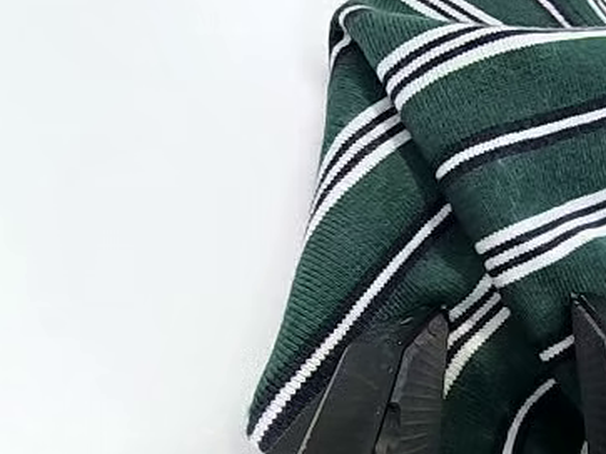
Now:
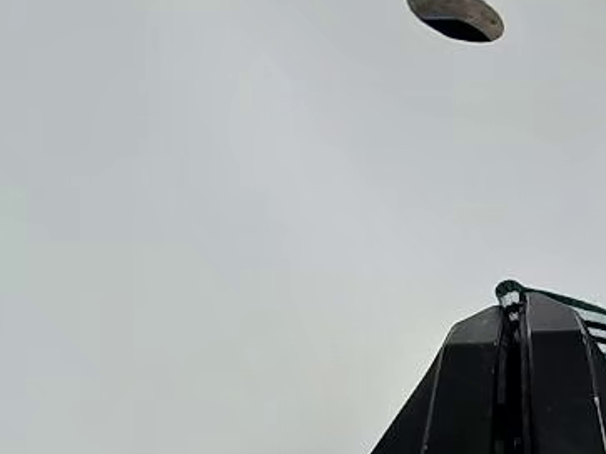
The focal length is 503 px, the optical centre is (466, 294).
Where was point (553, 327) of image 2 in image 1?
on the gripper
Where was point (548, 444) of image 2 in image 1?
on the gripper
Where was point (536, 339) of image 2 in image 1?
on the gripper
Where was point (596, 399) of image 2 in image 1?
on the gripper
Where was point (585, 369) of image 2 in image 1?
on the gripper
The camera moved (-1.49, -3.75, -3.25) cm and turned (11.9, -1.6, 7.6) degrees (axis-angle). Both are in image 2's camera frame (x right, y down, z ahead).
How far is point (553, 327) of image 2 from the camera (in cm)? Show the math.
Same point in image 1: it moves with the camera, so can't triangulate
Depth ≈ 7.9 cm
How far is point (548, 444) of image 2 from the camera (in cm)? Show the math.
Same point in image 1: it moves with the camera, so can't triangulate
Depth ≈ 6.0 cm
